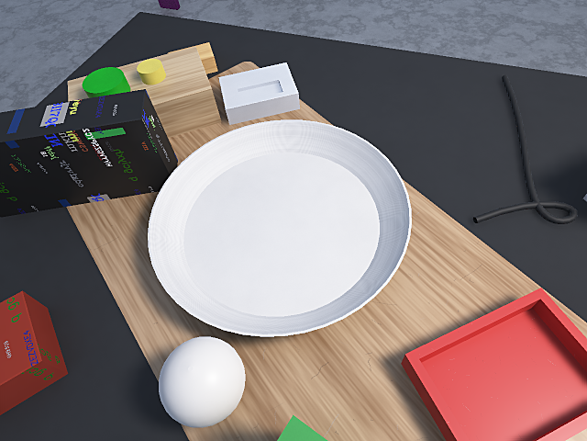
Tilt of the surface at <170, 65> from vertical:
89 degrees
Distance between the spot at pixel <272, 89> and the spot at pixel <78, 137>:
21.9cm
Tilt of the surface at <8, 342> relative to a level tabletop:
0 degrees
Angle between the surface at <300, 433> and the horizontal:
0 degrees
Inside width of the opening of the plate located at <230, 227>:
22.7cm
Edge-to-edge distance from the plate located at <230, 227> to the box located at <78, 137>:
0.8cm
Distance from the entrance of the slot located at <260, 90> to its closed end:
0.4cm
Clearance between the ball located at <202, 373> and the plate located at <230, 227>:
0.8cm
